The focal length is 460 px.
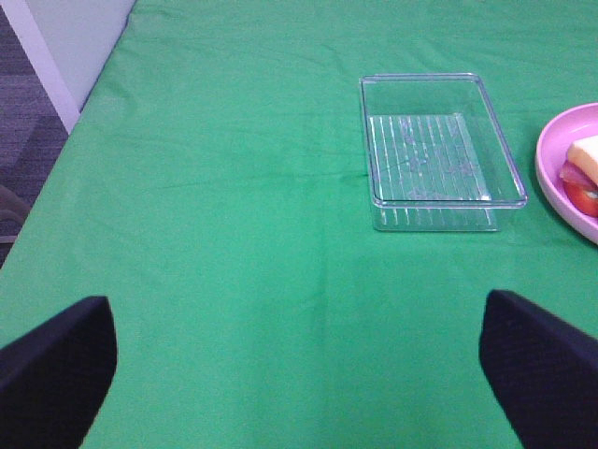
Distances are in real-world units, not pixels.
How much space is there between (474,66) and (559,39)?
14.5 cm

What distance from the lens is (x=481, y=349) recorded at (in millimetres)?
123

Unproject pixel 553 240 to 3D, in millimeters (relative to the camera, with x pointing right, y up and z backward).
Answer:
(237, -34, -430)

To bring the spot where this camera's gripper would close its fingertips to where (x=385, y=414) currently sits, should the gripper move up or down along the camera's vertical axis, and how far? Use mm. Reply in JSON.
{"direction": "down", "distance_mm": 121}

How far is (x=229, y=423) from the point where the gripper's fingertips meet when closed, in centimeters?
25.3

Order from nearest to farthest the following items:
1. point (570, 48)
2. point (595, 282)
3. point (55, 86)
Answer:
point (595, 282)
point (55, 86)
point (570, 48)

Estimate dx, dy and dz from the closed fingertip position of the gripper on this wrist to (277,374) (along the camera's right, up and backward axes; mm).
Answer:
(-15, -99, -236)

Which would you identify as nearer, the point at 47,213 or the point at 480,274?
the point at 480,274

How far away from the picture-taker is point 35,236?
17.47 inches

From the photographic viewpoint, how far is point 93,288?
407 mm

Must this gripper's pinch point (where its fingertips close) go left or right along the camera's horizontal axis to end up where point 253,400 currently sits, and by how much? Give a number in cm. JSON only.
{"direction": "left", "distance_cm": 3.2}

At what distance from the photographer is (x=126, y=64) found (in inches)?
24.66

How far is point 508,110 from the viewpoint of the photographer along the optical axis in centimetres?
55.2

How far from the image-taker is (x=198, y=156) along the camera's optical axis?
51.1 cm

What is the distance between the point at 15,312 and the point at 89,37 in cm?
38.8

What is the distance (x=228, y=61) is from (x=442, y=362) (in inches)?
18.21

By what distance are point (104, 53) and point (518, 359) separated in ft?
2.242

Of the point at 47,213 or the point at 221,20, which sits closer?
the point at 47,213

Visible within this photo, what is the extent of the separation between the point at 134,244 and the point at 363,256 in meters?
0.215

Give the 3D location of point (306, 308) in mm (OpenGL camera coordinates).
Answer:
(8, -88, -391)

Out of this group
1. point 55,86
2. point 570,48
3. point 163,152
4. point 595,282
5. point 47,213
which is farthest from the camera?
point 570,48

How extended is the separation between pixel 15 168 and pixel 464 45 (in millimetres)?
1444

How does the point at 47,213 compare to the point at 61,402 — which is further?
the point at 47,213

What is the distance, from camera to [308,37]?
0.662 metres

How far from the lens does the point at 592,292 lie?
396 mm

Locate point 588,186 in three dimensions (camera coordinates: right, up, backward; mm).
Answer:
(273, 16, -436)

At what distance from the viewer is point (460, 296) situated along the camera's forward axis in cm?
39.6
